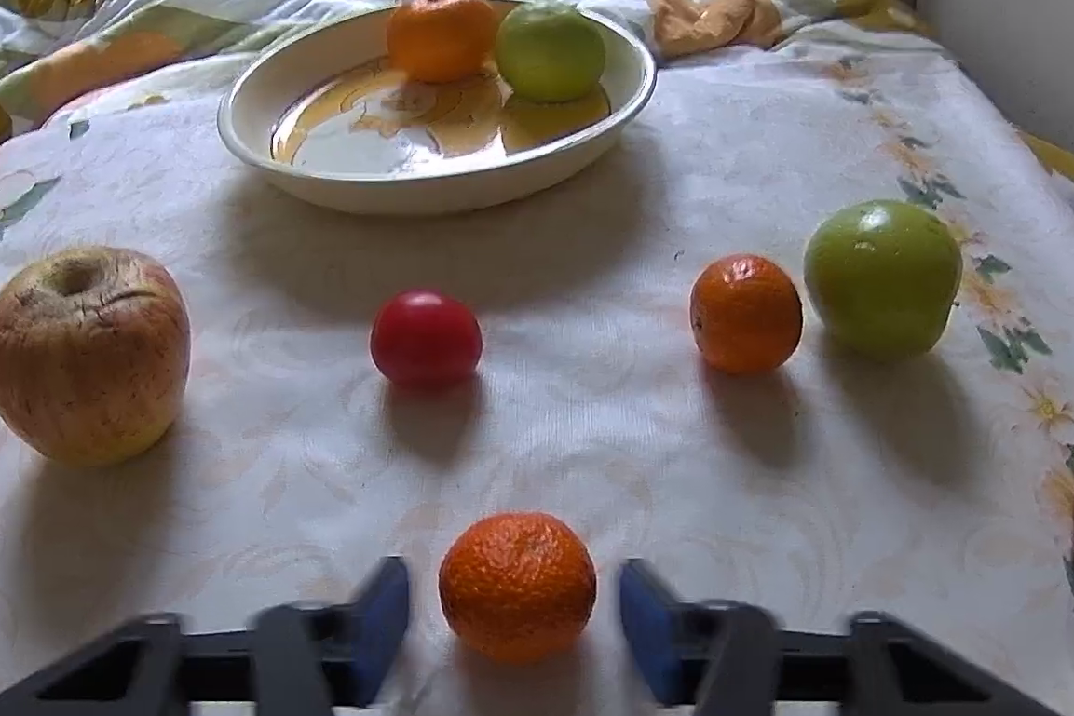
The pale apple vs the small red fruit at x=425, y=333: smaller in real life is the small red fruit.
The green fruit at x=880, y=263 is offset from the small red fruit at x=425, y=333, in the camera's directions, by 0.13 m right, 0.02 m up and 0.01 m back.
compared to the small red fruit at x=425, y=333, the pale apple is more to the left in this shot.
